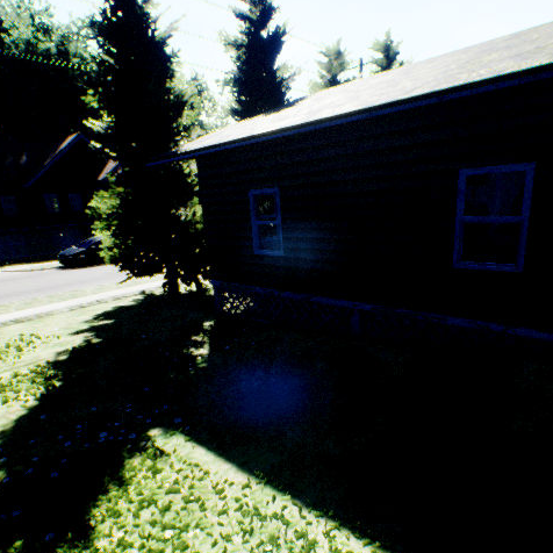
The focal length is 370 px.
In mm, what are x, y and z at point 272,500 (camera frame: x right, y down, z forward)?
(-43, 2482, 3887)

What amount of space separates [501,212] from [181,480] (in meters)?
15.0

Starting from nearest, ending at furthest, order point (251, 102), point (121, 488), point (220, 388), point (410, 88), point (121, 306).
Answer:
point (121, 488) < point (410, 88) < point (220, 388) < point (121, 306) < point (251, 102)

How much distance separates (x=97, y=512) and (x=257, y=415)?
2420mm

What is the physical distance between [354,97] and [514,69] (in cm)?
362

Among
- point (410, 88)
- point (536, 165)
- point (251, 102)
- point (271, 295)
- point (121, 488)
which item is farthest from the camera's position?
point (251, 102)

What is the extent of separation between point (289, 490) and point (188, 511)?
1140 millimetres

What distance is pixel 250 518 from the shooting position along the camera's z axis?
3744 mm

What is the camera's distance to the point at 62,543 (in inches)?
142

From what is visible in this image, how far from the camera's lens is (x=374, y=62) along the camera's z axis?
24549 mm

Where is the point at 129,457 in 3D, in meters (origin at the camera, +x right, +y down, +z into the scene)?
(-2.02, 2.50, 4.92)

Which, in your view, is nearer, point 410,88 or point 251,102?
point 410,88

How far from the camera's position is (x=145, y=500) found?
413 cm

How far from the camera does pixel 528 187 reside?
5505 mm

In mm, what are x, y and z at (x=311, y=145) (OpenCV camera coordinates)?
(746, -2660, 8007)

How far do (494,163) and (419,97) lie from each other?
168 cm

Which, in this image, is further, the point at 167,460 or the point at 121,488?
the point at 167,460

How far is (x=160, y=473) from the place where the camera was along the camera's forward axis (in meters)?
4.55

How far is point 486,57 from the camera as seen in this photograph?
6.67m

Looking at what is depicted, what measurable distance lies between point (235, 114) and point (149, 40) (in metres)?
5.03

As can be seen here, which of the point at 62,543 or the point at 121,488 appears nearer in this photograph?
the point at 62,543

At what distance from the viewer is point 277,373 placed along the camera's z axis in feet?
22.7

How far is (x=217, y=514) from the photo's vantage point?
12.4 ft
